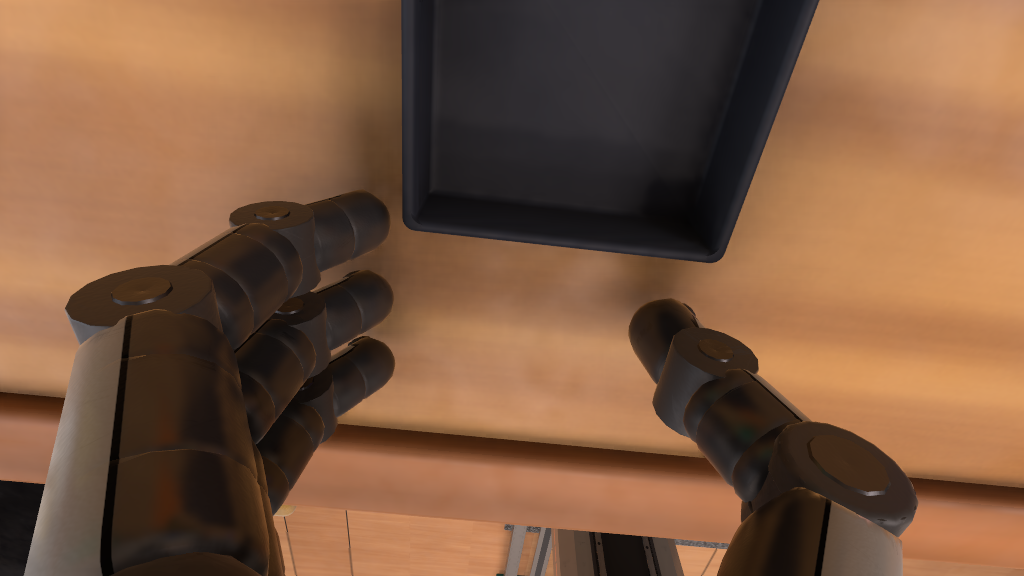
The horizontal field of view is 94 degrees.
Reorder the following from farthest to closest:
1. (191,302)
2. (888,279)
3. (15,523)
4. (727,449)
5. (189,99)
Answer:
(15,523) → (888,279) → (189,99) → (727,449) → (191,302)

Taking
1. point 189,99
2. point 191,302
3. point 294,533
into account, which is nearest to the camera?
point 191,302

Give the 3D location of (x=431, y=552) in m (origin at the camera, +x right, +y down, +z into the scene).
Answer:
(-0.298, 0.978, 1.766)

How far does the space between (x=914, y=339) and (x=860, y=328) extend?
0.02 metres

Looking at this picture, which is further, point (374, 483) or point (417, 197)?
point (374, 483)

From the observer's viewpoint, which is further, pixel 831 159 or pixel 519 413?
pixel 519 413

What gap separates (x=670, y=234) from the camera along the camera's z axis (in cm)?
12.3

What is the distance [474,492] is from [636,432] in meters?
0.07

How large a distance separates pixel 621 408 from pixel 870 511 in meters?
0.10

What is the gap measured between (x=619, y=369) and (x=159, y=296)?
0.13 metres

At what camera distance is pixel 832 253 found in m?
0.14

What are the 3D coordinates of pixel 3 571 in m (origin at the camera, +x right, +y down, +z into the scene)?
(-1.149, 0.641, 1.079)

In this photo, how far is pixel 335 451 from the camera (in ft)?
0.56

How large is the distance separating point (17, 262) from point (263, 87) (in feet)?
0.33

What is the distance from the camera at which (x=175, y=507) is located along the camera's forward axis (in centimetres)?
4.2

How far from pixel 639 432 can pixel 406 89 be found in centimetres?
14.1

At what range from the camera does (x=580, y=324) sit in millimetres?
153

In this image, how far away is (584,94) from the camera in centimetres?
11.5

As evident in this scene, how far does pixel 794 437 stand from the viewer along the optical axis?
88 mm

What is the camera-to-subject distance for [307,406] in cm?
11.7

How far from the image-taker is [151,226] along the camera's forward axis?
13.8cm

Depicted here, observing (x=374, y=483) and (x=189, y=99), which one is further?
(x=374, y=483)

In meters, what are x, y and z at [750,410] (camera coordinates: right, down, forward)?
(0.048, 0.024, 0.096)
